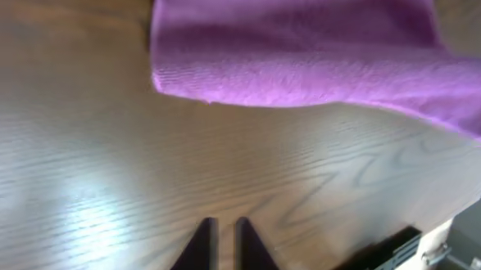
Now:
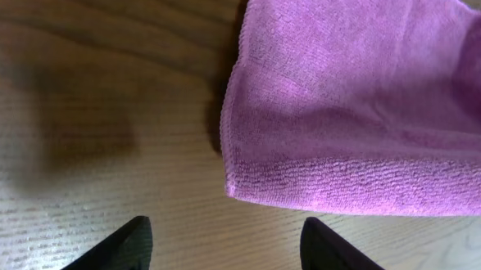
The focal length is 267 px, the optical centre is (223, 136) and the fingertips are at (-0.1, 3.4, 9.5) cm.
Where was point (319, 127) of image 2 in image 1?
[236, 45]
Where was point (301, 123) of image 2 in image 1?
[219, 42]
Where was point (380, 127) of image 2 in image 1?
[296, 44]
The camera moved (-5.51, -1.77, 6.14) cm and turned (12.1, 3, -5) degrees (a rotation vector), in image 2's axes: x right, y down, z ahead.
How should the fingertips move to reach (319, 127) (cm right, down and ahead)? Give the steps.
In image 1: (236, 45)
Lens distortion: small
Without the rotation = (236, 45) rotated by (-12.1, -3, 5) degrees = (227, 105)
Disparity in x = 227 - 319 = -92 px
Pixels from centre = 227 - 223 = 4 px
Depth = (focal length * move right - pixels from centre * move ahead) / disparity = (267 * (-5.51) - 4 * 6.14) / (-92) = (-1471.17 - 24.56) / (-92) = -1495.73 / (-92) = 16.3 cm
Right of the camera = (x - centre x) * depth / focal length = (319 - 223) * 16.3 / 267 = 5.9 cm
Down from the camera = (y - centre y) * depth / focal length = (127 - 136) * 16.3 / 267 = -0.5 cm
Offset = (right, down, depth) - fingertips = (5.9, -0.5, 16.3) - (-0.1, 3.4, 9.5) = (6.0, -3.9, 6.8) cm
Between the fingers? no
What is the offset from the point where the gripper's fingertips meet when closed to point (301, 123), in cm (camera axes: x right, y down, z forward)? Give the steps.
In image 1: (219, 42)
Lens distortion: small
Without the rotation = (219, 42) rotated by (-12.1, -3, 5) degrees = (211, 101)
Disparity in x = 211 - 301 = -90 px
Pixels from centre = 211 - 223 = -12 px
Depth = (focal length * move right - pixels from centre * move ahead) / disparity = (267 * (-5.51) - (-12) * 6.14) / (-90) = (-1471.17 - (-73.68)) / (-90) = -1397.49 / (-90) = 15.5 cm
Right of the camera = (x - centre x) * depth / focal length = (301 - 223) * 15.5 / 267 = 4.5 cm
Down from the camera = (y - centre y) * depth / focal length = (123 - 136) * 15.5 / 267 = -0.8 cm
Offset = (right, down, depth) - fingertips = (4.5, -0.8, 15.5) - (-0.1, 3.4, 9.5) = (4.6, -4.2, 6.0) cm
Between the fingers? no
